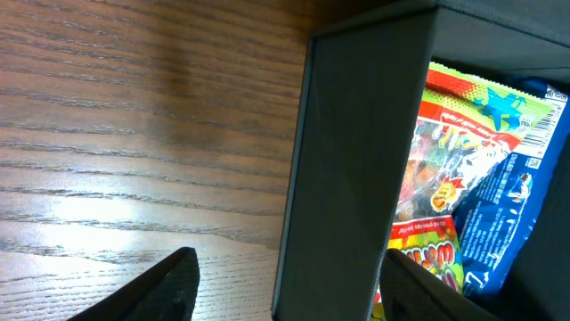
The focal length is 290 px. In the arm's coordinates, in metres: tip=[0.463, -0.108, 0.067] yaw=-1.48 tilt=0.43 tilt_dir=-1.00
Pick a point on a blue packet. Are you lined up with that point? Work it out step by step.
Blue packet: pixel (495, 214)
Going straight down, the gripper lands at: (236, 188)
Error right in the picture ≈ 0.171 m
Error up in the picture ≈ -0.029 m
Picture right, in the arm's axes = (cos(yaw), sin(yaw)) = (cos(-1.48), sin(-1.48)) = (0.091, -0.996)
Picture up, in the arm's axes = (-sin(yaw), cos(yaw)) = (0.996, 0.091)
Move = error right * picture right + error up * picture up = 0.171 * (0.091, -0.996) + (-0.029) * (0.996, 0.091) = (-0.013, -0.173) m
Goal = tip + move = (0.463, -0.108) + (-0.013, -0.173) = (0.450, -0.281) m
Distance to move = sqrt((-0.013)^2 + (-0.173)^2) = 0.173 m
Lined up (within 0.02 m)? 0.173 >= 0.02, so no
